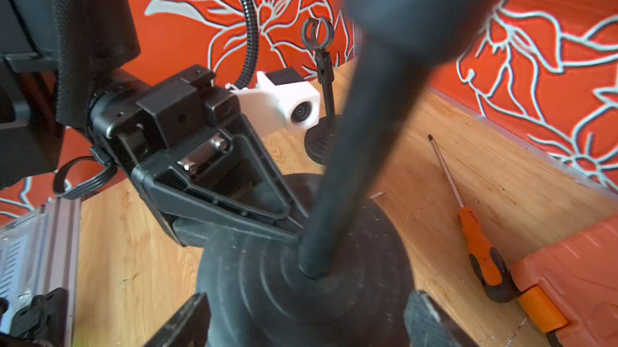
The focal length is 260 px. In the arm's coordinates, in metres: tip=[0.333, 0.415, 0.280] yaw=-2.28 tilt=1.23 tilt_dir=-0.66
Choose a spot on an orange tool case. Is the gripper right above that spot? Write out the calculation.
Orange tool case: at (611, 286)
Spot straight below the gripper: (320, 325)
Gap right in the picture ≈ 0.262 m
Gap up in the picture ≈ 0.063 m
Picture right, in the arm's axes = (cos(yaw), sin(yaw)) = (cos(-2.28), sin(-2.28)) = (-0.651, -0.759)
Picture up, in the arm's axes = (-sin(yaw), cos(yaw)) = (0.759, -0.651)
Move = gap right * picture right + gap up * picture up = 0.262 * (-0.651, -0.759) + 0.063 * (0.759, -0.651) = (-0.123, -0.240) m
Target = tip + move = (0.333, 0.415) + (-0.123, -0.240) = (0.210, 0.175) m
Distance to move = sqrt((-0.123)^2 + (-0.240)^2) = 0.270 m
Lined up (within 0.02 m)? 0.270 >= 0.02, so no
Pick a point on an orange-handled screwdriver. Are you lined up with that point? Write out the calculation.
Orange-handled screwdriver: at (478, 249)
Spot straight below the gripper: (320, 325)
Gap right in the picture ≈ 0.173 m
Gap up in the picture ≈ 0.117 m
Picture right, in the arm's axes = (cos(yaw), sin(yaw)) = (cos(-2.28), sin(-2.28)) = (-0.651, -0.759)
Picture up, in the arm's axes = (-sin(yaw), cos(yaw)) = (0.759, -0.651)
Move = gap right * picture right + gap up * picture up = 0.173 * (-0.651, -0.759) + 0.117 * (0.759, -0.651) = (-0.024, -0.207) m
Target = tip + move = (0.333, 0.415) + (-0.024, -0.207) = (0.309, 0.208) m
Distance to move = sqrt((-0.024)^2 + (-0.207)^2) = 0.208 m
Lined up (within 0.02 m)? 0.208 >= 0.02, so no
